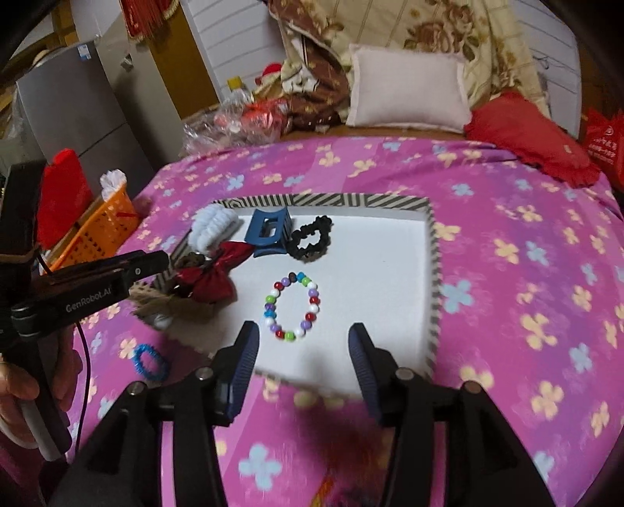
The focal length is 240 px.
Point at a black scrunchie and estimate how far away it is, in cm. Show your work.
Pixel: (321, 224)
Opposite edges: (288, 254), (330, 229)
Size in pixels = sqrt((330 - 288)^2 + (254 - 229)^2) = 49 px
True size: about 6.0 cm
Distance from the camera = focal length * true size / size in pixels = 240 * 6.0 / 49 = 29.4 cm
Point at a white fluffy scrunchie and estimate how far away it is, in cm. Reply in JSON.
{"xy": [211, 222], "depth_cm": 32.1}
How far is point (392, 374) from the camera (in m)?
0.075
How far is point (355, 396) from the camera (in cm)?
17.0
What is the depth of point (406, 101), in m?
0.538
